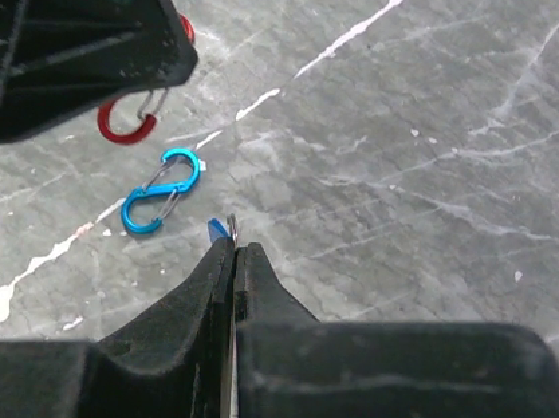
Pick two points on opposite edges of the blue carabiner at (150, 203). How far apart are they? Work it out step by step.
Actual span ~ 5.3 cm
Opposite edges: (127, 231), (193, 153)
Span in pixels = sqrt((193 - 127)**2 + (231 - 153)**2) = 102 px
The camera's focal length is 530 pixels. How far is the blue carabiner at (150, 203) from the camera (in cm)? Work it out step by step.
Distance from the camera = focal length * actual span / span in pixels = 530 * 5.3 / 102 = 27.5 cm
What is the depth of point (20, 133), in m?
0.13
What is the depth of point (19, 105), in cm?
12.9
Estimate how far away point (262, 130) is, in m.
0.29
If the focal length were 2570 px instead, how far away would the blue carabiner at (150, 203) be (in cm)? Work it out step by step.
Distance from the camera = focal length * actual span / span in pixels = 2570 * 5.3 / 102 = 133.5 cm
